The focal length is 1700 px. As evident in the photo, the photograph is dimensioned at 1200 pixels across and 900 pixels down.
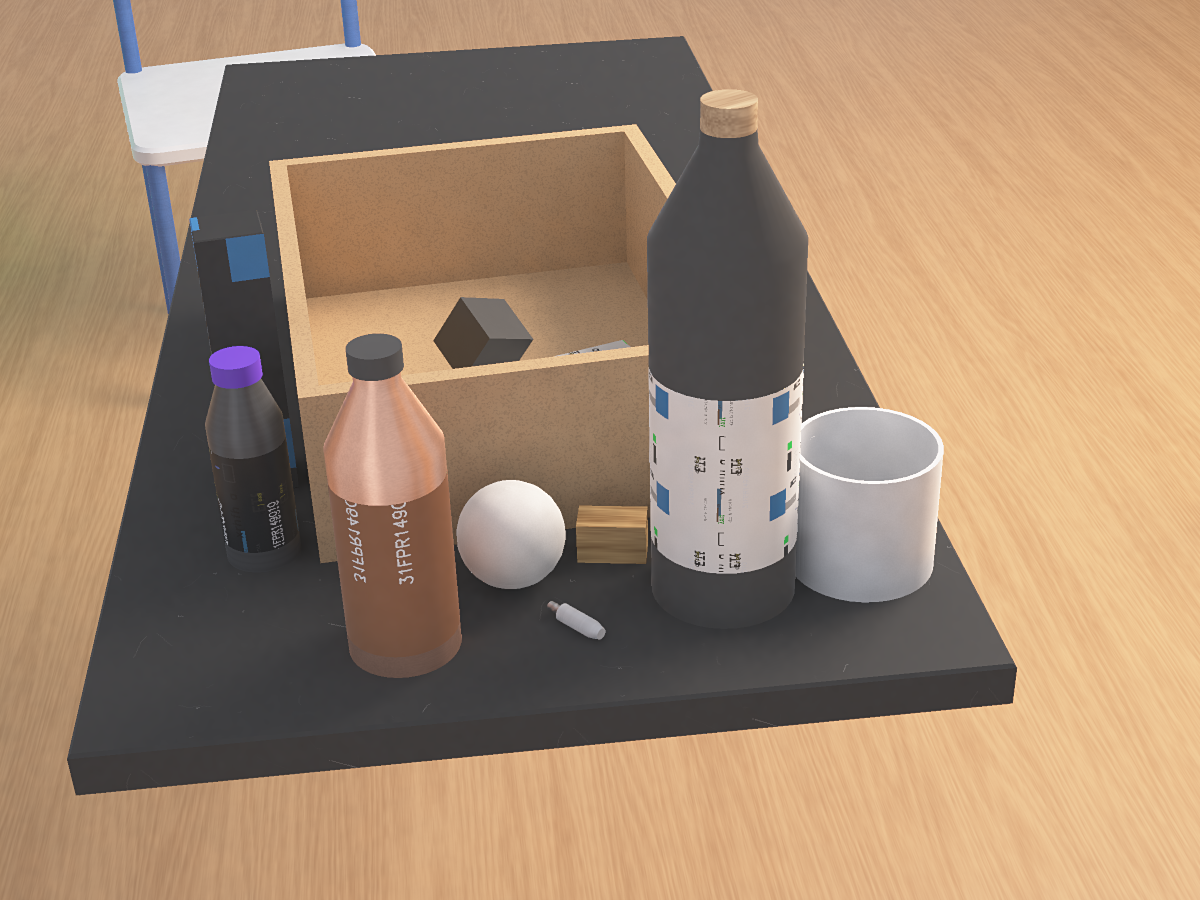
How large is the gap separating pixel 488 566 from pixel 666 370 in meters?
0.172

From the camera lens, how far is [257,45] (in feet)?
14.869

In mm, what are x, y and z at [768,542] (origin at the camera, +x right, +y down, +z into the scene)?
(98, 54, 986)

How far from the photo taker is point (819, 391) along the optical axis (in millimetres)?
1255

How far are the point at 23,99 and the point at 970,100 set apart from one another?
2.308 meters

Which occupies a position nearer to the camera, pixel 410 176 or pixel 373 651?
pixel 373 651

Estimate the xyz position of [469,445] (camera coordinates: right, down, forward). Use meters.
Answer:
(-0.081, -0.003, 1.060)

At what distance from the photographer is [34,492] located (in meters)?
2.622

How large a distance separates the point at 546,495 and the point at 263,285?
8.98 inches

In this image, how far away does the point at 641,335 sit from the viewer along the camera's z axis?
4.375 ft

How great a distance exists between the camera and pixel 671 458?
0.966 meters

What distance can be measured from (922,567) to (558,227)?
1.708 feet

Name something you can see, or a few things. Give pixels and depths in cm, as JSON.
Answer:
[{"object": "ball", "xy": [510, 534], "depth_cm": 100.9}, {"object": "bottle", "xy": [725, 378], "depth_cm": 92.3}]

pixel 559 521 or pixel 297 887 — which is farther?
pixel 297 887

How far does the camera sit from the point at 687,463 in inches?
37.74

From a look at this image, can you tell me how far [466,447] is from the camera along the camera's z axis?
41.73 inches

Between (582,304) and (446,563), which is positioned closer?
(446,563)

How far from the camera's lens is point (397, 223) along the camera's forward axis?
1.391 m
